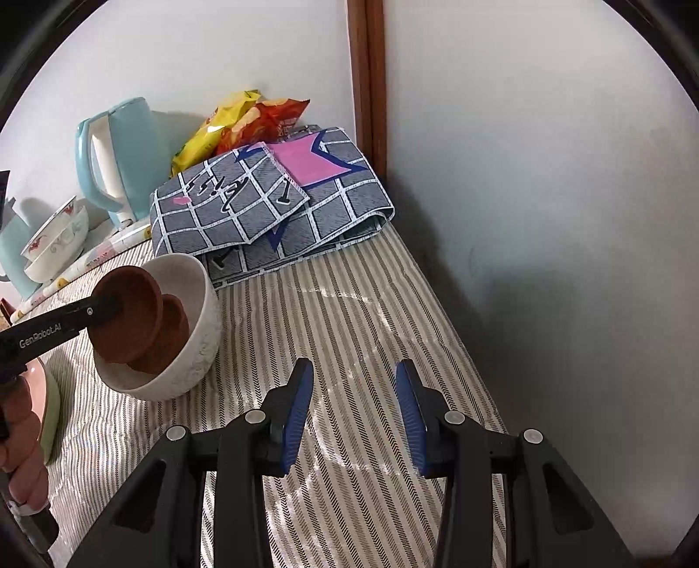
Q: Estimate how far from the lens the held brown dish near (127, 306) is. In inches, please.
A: ~6.0 in
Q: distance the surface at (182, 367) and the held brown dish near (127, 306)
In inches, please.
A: ~3.1 in
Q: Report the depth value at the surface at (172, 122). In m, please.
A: ~0.333 m
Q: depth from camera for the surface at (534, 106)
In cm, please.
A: ~14.9 cm
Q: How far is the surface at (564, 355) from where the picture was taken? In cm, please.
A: ~21.0 cm
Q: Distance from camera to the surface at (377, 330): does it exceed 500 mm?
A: no
